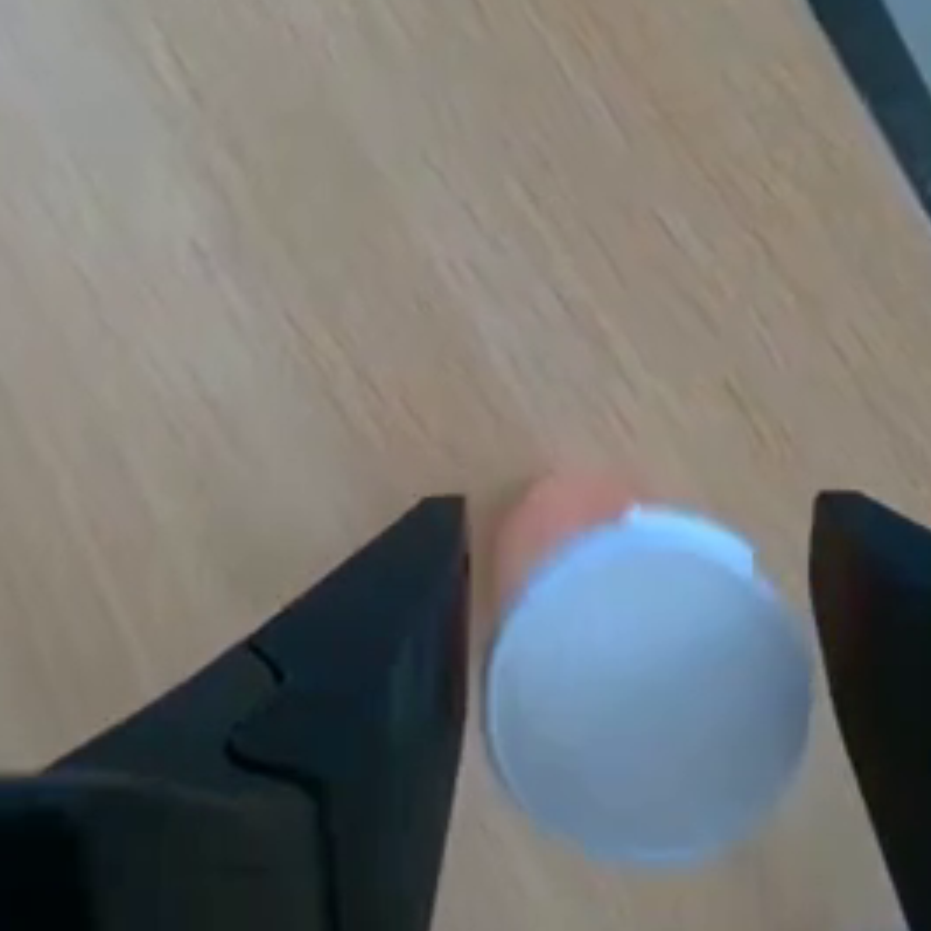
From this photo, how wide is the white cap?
0.026 metres
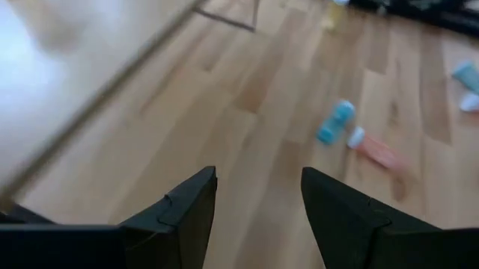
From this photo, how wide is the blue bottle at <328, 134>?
0.024 metres
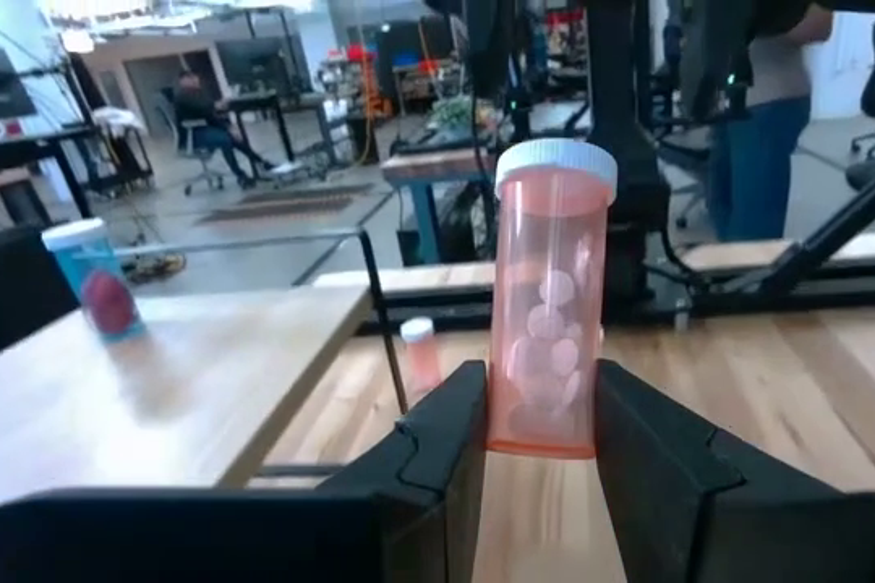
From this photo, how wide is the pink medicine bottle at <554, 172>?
0.022 metres
